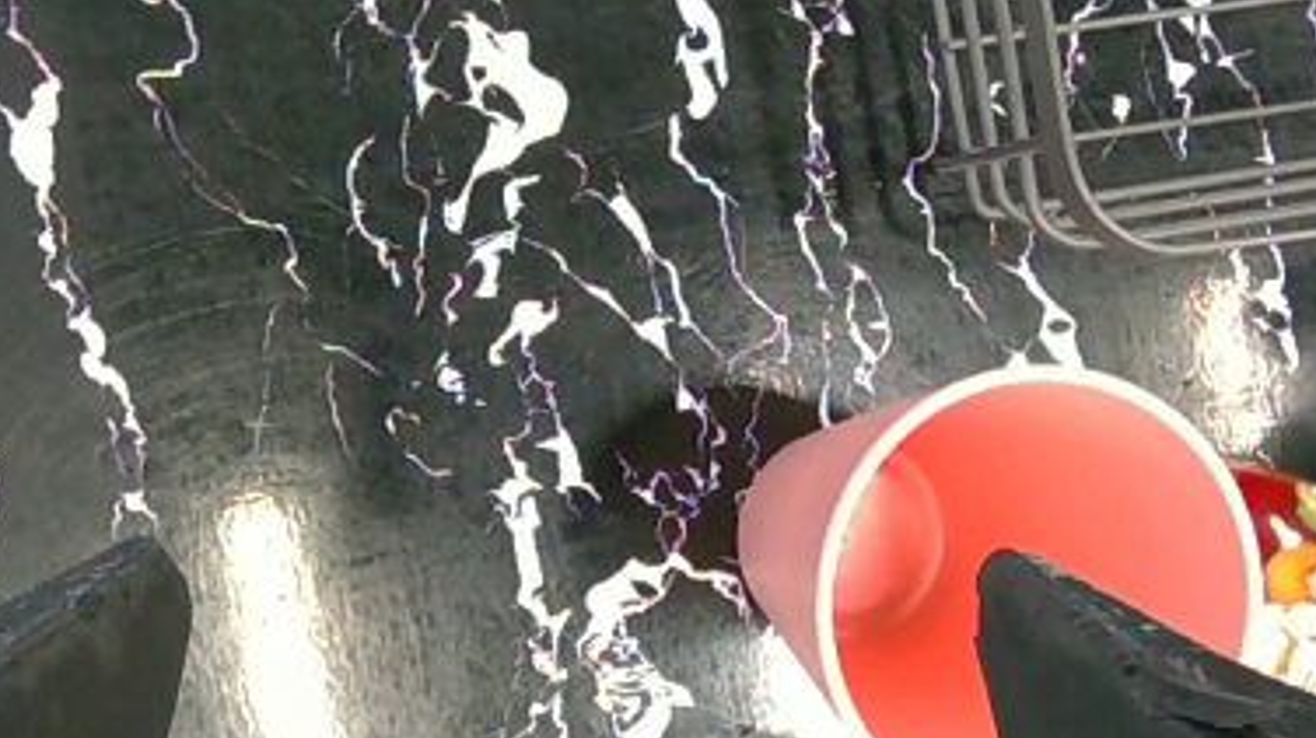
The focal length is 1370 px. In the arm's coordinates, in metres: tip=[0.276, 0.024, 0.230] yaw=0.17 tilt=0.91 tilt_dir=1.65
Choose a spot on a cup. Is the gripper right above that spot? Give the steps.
Cup: pixel (1097, 498)
Spot straight below the gripper: (500, 500)
Error right in the picture: about 0.123 m
Error up in the picture: about 0.004 m
Picture right, in the arm's axes = (cos(yaw), sin(yaw)) = (cos(0.17), sin(0.17)) = (0.986, 0.169)
Picture up, in the arm's axes = (-sin(yaw), cos(yaw)) = (-0.169, 0.986)
Move = error right * picture right + error up * picture up = 0.123 * (0.986, 0.169) + 0.004 * (-0.169, 0.986) = (0.121, 0.025) m
Target = tip + move = (0.276, 0.024) + (0.121, 0.025) = (0.397, 0.049) m
Length of the move = sqrt(0.121^2 + 0.025^2) = 0.124 m
Lined up (within 0.02 m)? 0.124 >= 0.02, so no
